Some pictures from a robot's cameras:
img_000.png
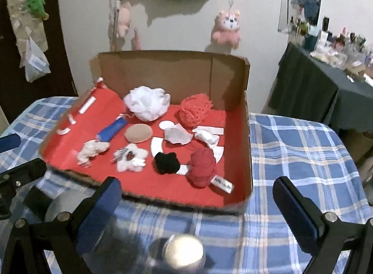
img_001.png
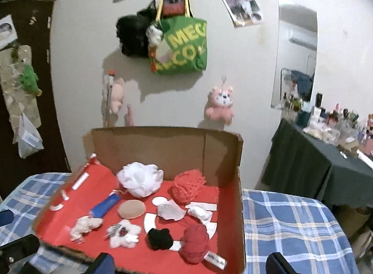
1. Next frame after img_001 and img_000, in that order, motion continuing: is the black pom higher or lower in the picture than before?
Higher
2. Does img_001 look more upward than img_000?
Yes
